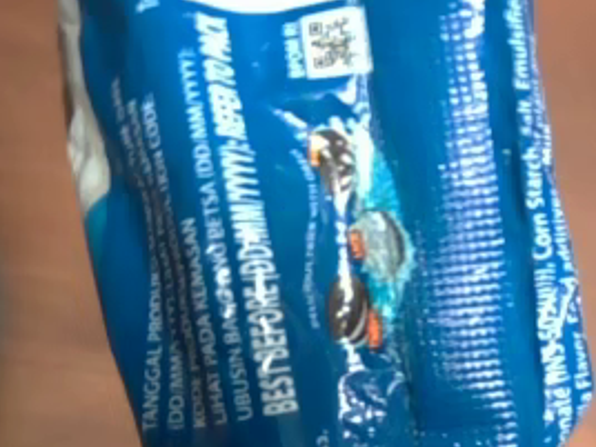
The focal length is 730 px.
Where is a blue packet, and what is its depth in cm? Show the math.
Position in the image: (336, 261)
Edge pixels: (117, 359), (577, 280)
Span in the image = √((577 − 117)² + (359 − 280)²) = 467 px
Physical span ≈ 4.4 cm
Depth = focal length × physical span ÷ span in the image = 730 × 4.4 ÷ 467 = 6.9 cm
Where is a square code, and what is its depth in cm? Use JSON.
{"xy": [339, 45], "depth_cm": 6.4}
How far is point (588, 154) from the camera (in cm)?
53.2
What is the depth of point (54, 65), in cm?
47.9
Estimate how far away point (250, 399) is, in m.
0.06
